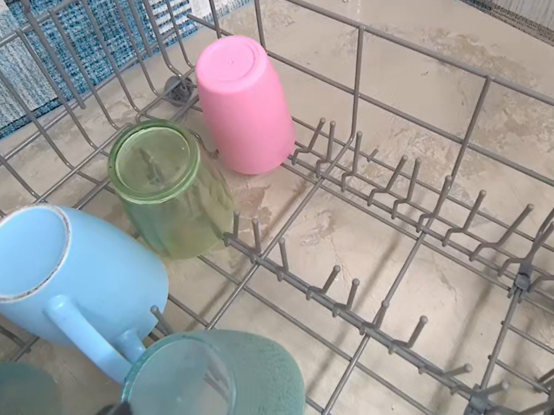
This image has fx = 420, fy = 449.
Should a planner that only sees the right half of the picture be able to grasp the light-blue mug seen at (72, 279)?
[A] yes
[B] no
B
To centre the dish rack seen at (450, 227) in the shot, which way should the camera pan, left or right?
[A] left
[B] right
B
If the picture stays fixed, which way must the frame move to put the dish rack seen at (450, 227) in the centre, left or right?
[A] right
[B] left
A
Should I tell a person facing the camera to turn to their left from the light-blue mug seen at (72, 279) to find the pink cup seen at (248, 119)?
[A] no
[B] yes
B
